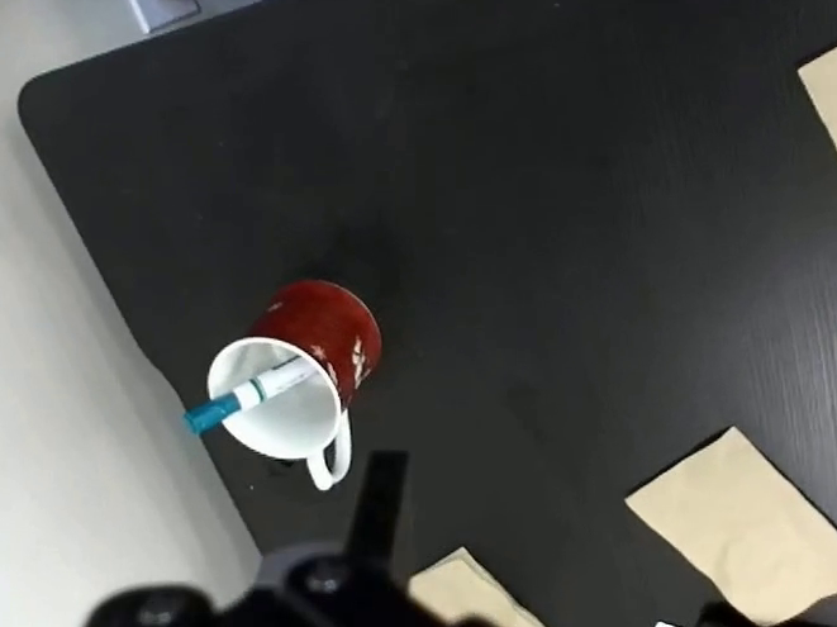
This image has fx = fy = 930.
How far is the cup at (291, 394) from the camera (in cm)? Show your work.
Actual size ≈ 12.9 cm
Opposite edges: (258, 452), (351, 292)
Size in the image = sqrt((351 - 258)^2 + (452 - 292)^2) = 185 px
Distance = focal length * actual size / size in the image = 930 * 12.9 / 185 = 64.8 cm
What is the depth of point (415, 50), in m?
0.572
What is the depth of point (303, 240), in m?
0.650
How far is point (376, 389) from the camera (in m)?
0.707
